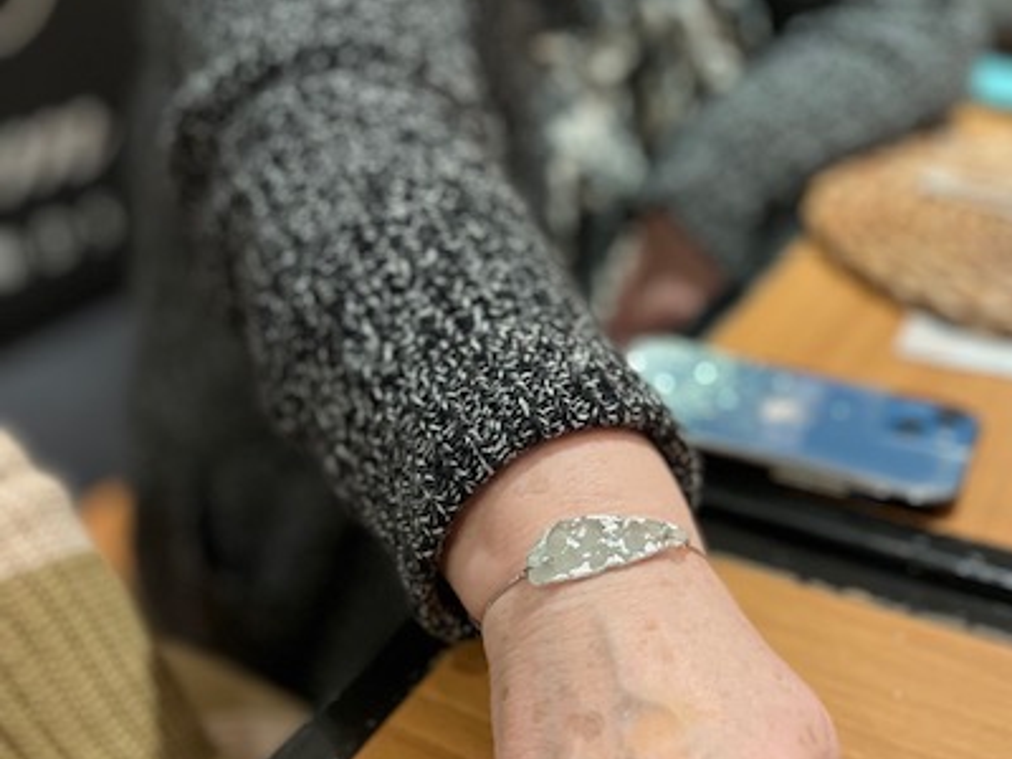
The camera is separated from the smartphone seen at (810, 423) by 76.9 cm.
